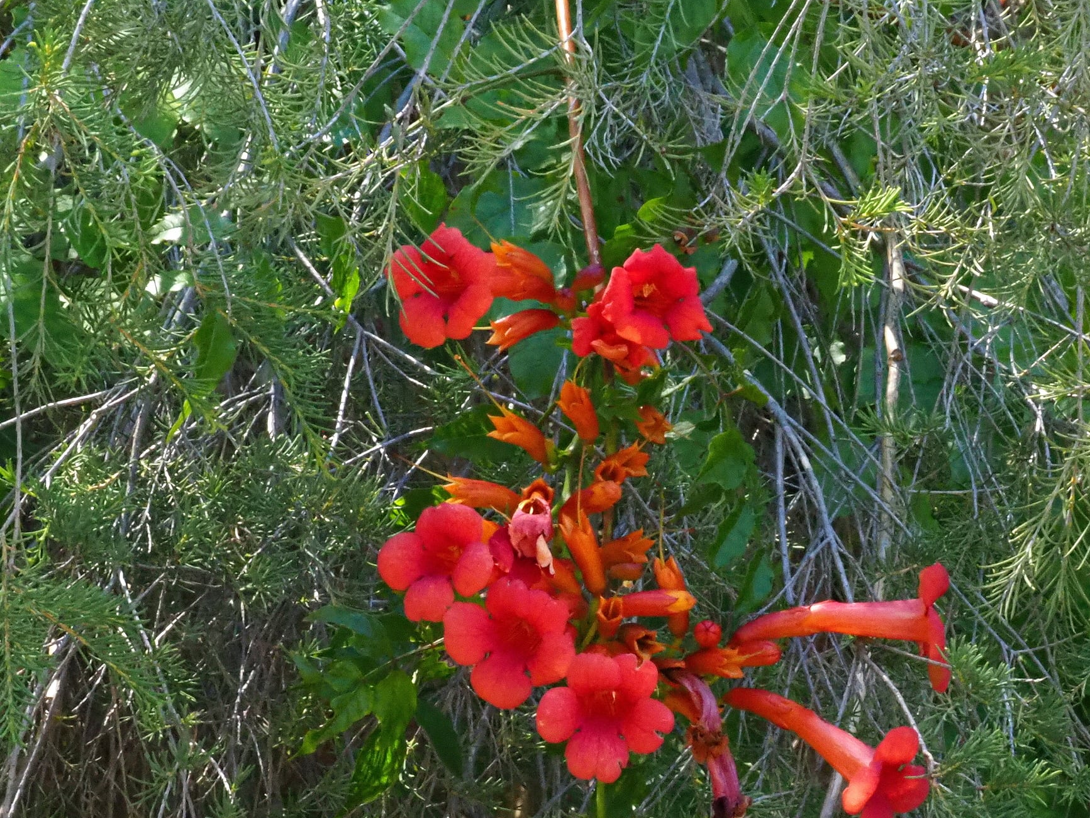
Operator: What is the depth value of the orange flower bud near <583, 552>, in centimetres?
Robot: 61.7 centimetres.
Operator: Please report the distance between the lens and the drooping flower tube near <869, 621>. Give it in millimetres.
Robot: Looks like 664 millimetres.
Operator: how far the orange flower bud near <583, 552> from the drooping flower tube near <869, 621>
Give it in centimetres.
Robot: Roughly 11.7 centimetres.
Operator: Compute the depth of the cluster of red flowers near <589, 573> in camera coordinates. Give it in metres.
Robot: 0.623 metres.
